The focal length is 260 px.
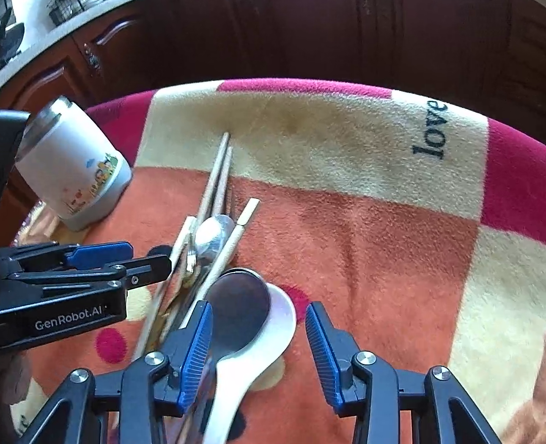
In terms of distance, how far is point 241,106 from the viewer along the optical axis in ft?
0.718

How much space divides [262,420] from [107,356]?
0.411ft

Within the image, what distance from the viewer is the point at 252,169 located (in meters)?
0.212

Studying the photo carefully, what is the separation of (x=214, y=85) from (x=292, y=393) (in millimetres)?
267

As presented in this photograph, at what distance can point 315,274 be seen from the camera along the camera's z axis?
6.38 inches

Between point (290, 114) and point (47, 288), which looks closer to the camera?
point (47, 288)

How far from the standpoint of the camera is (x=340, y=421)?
0.108 m

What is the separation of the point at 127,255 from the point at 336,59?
847 millimetres

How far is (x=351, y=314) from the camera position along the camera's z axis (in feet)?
0.470

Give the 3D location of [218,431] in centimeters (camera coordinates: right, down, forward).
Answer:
(-2.9, 11.5, 10.8)

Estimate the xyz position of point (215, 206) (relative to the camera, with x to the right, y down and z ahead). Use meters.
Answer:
(-0.041, -0.011, 0.186)

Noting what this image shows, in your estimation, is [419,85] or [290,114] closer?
[290,114]

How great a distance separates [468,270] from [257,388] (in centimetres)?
15.5

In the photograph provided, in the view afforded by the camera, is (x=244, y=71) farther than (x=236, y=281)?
Yes

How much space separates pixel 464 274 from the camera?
0.138 metres

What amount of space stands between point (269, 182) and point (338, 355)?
15.1 cm

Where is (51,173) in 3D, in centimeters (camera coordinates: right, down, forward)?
(-20.1, -5.0, 17.4)

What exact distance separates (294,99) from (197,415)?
0.238 metres

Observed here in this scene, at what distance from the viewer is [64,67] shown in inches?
20.21

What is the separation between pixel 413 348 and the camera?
0.123 meters

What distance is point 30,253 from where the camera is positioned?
0.115 m

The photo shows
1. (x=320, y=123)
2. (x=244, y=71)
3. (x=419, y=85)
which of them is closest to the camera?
(x=320, y=123)

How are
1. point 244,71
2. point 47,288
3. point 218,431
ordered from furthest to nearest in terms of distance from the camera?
point 244,71, point 218,431, point 47,288
